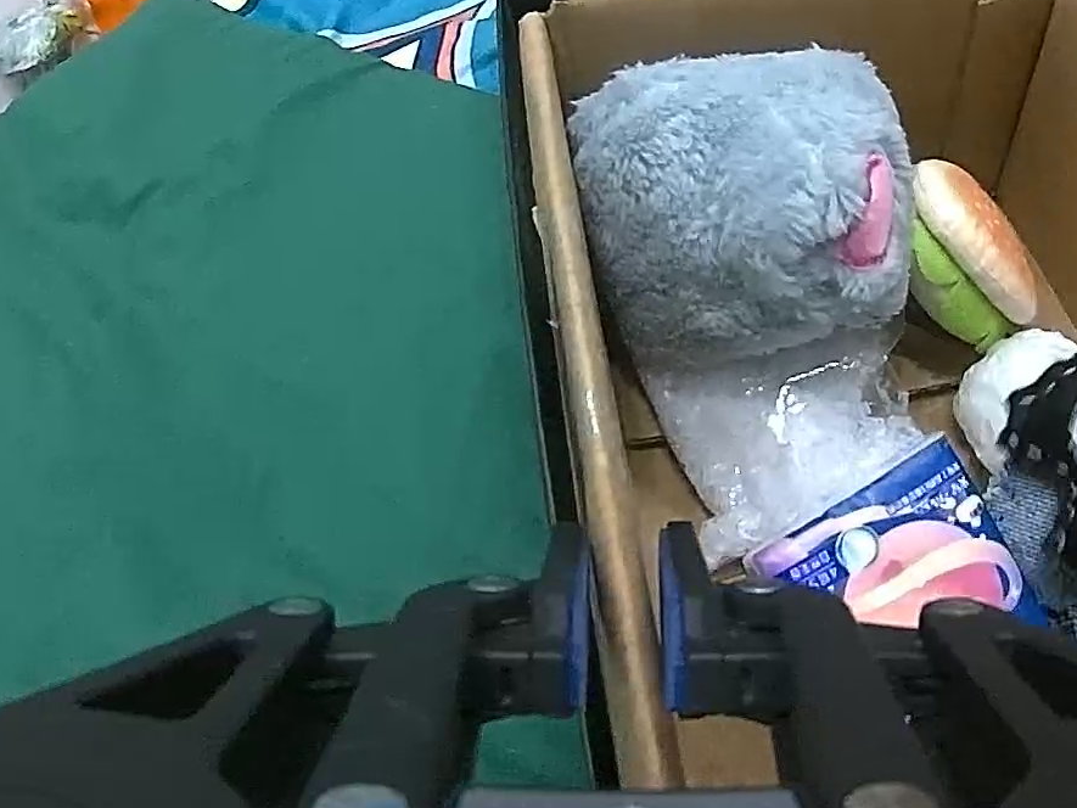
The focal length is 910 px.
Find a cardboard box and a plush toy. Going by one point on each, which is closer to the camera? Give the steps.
Cardboard box: at (1014, 77), depth ≈ 24.6 cm
Plush toy: at (744, 186), depth ≈ 17.9 cm
Depths: 17.9 < 24.6
Closer to the camera: plush toy
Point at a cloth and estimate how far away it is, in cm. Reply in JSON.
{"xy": [122, 385], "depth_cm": 29.0}
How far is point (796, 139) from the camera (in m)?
0.179
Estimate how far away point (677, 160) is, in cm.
18.9
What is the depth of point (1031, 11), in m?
0.228
